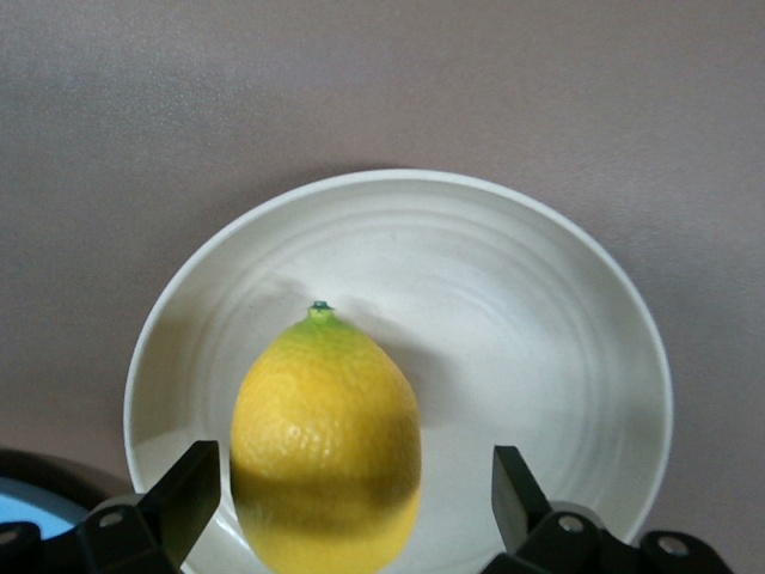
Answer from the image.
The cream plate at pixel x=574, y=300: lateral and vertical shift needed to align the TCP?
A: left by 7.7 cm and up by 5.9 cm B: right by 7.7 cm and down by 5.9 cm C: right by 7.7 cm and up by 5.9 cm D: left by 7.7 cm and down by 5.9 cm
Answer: C
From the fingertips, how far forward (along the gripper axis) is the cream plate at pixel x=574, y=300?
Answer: 0.6 cm
